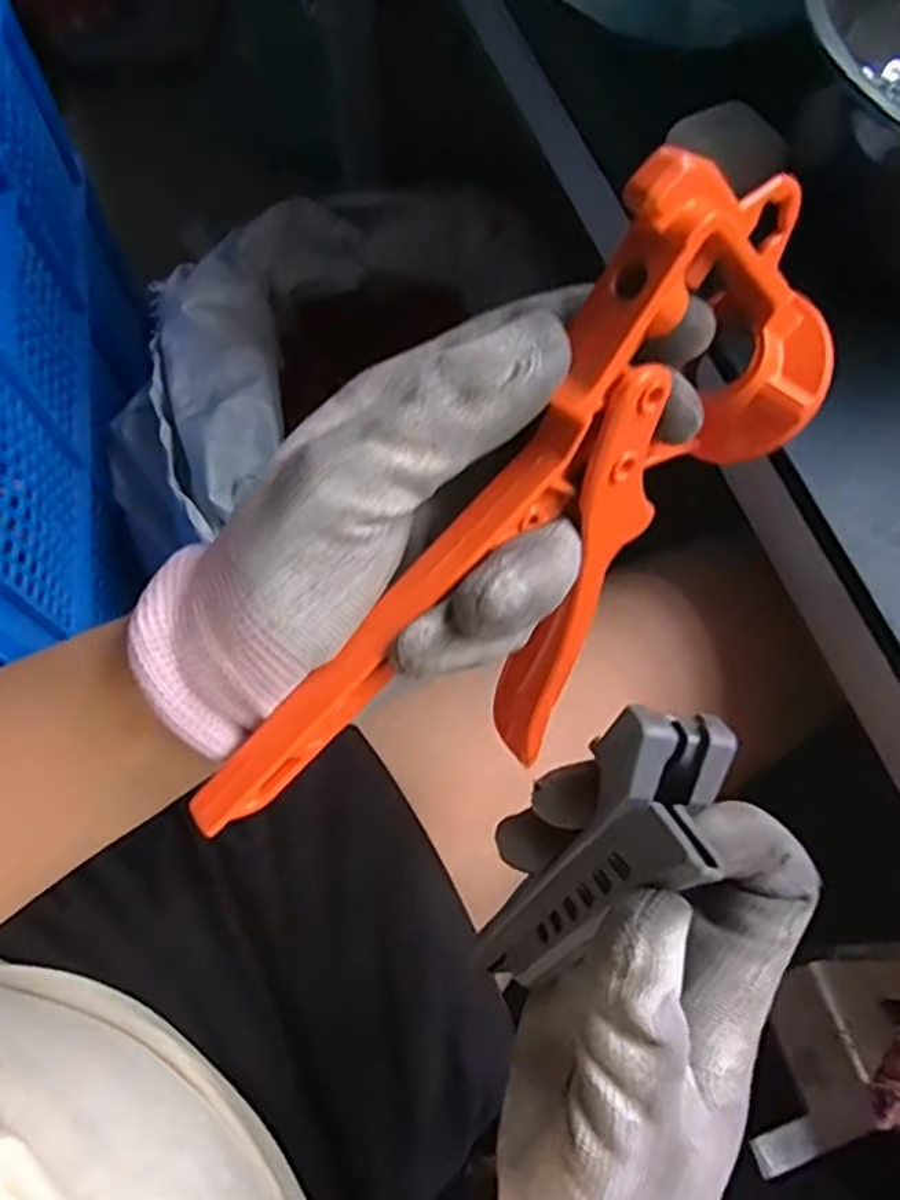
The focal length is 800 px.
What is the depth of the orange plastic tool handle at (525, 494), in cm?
20.4
